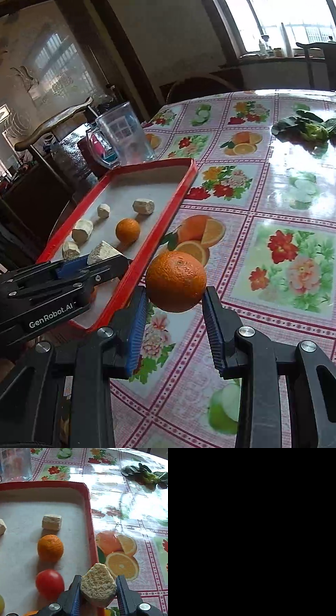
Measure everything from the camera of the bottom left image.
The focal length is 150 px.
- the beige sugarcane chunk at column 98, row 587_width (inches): 1
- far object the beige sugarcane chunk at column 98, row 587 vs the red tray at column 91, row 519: red tray
